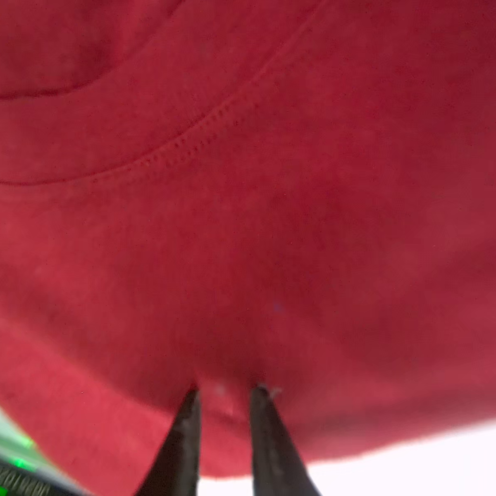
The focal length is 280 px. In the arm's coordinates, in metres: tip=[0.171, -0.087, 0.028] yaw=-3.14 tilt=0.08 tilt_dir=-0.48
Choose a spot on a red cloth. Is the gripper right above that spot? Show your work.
Red cloth: at (222, 215)
Where the gripper would land: (230, 386)
Offset right in the picture: about -0.003 m
Offset up in the picture: about 0.058 m
Picture right, in the arm's axes = (cos(yaw), sin(yaw)) = (cos(-3.14), sin(-3.14)) = (-1.000, -0.002)
Picture up, in the arm's axes = (-sin(yaw), cos(yaw)) = (0.002, -1.000)
Move = offset right * picture right + offset up * picture up = -0.003 * (-1.000, -0.002) + 0.058 * (0.002, -1.000) = (0.003, -0.058) m
Goal = tip + move = (0.171, -0.087) + (0.003, -0.058) = (0.174, -0.145) m
Distance to move = sqrt(0.003^2 + (-0.058)^2) = 0.058 m
Lined up (within 0.02 m)? 0.058 >= 0.02, so no
